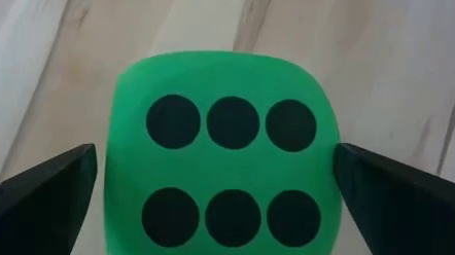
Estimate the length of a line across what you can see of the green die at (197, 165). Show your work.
Physical span ≈ 7.1 cm
Opposite edges: (106, 165), (331, 165)
Apparent span = 331 − 106 = 225 px
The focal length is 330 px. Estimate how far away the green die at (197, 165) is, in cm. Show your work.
Distance from the camera = focal length × physical span ÷ apparent span = 330 × 7.1 ÷ 225 = 10.4 cm
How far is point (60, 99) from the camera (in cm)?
19.0
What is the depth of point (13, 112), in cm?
19.0
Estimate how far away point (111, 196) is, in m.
0.102
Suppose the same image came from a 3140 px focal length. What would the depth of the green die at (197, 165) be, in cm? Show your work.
Distance from the camera = focal length × physical span ÷ apparent span = 3140 × 7.1 ÷ 225 = 99.1 cm
